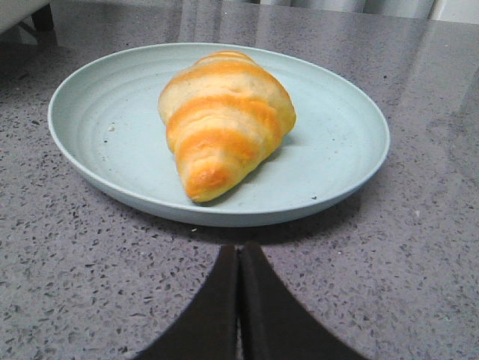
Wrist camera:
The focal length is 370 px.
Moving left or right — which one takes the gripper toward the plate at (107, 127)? Left
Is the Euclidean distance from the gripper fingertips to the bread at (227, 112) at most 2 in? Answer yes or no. No
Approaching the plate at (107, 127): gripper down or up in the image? Up
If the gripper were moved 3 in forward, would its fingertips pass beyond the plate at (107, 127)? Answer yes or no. No
